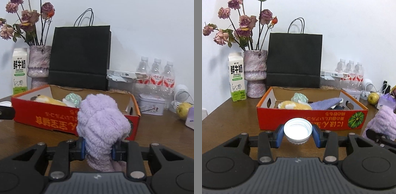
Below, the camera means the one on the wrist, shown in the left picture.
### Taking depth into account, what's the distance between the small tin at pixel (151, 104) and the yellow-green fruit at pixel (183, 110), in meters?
0.128 meters

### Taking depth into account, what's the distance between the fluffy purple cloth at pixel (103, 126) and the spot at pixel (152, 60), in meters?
0.585 meters

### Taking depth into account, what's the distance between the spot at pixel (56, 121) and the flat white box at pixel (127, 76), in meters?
0.314 meters

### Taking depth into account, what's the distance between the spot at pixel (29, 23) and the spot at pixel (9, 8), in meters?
0.192 meters

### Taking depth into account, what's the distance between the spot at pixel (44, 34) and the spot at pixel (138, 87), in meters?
0.563 meters

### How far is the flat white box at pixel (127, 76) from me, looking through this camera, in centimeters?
49.6 centimeters

